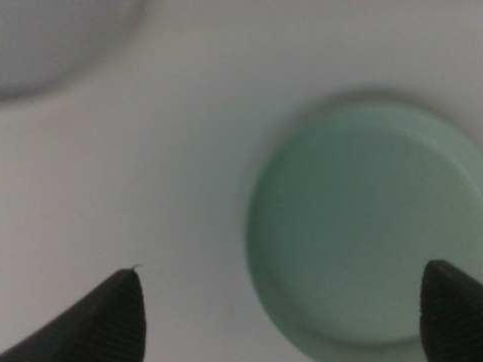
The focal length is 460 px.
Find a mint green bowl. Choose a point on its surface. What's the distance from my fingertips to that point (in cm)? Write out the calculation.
Where the fingertips would meet: at (282, 299), depth ≈ 11.9 cm
Mint green bowl: at (379, 223), depth ≈ 31.7 cm
Forward = object depth − fingertip depth = 31.7 − 11.9 = 19.8 cm
Right of the fingertips ≈ 7.4 cm
Down from the fingertips ≈ -0.2 cm
Distance = √(forward² + right² + down²) = √(19.8² + 7.4² + (-0.2)²) = 21.1 cm
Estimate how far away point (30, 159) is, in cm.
30.3
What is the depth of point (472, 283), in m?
0.099
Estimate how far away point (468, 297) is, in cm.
9.5
